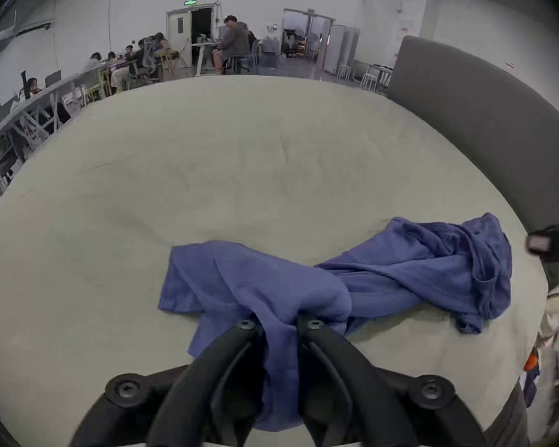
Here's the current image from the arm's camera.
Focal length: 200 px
Q: is pixel [357, 230] nearer to camera compared to pixel [435, 181]
A: yep
Q: Estimate the camera's range to pixel [408, 98]. [inches] Tell me briefly.
A: 35 inches or so.
Q: How far off is pixel [294, 236] from pixel [193, 133] (inches)? Tell me briefly.
A: It's about 13 inches.
Q: Check whether the distance from the camera to pixel [407, 341] is below 10 inches.
A: yep
